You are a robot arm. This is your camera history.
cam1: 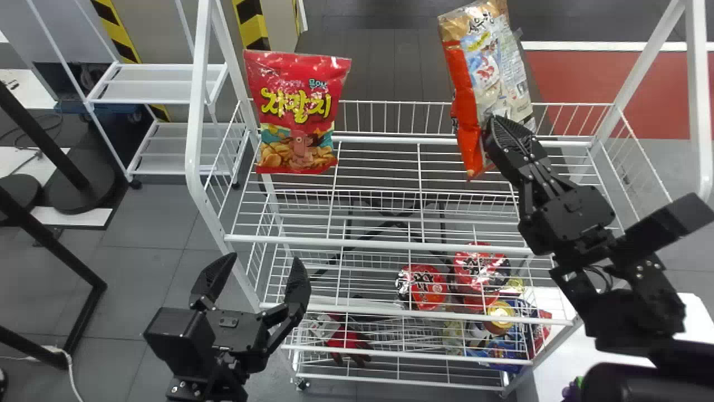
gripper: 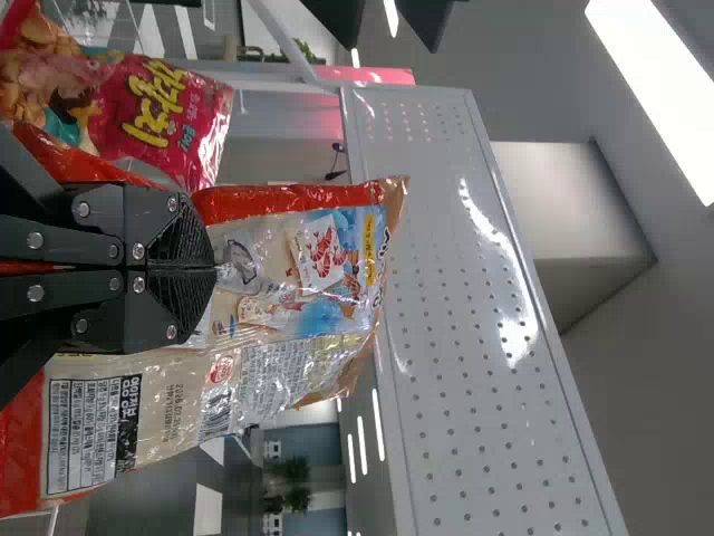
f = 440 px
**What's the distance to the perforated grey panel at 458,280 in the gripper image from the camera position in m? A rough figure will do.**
0.5 m.

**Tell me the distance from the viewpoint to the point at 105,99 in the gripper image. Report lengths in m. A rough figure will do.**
0.4 m.

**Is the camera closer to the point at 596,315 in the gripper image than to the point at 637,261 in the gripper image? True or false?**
False.

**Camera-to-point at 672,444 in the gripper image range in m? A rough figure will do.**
1.8 m.

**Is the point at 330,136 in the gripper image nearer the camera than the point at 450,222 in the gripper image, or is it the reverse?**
The point at 450,222 in the gripper image.

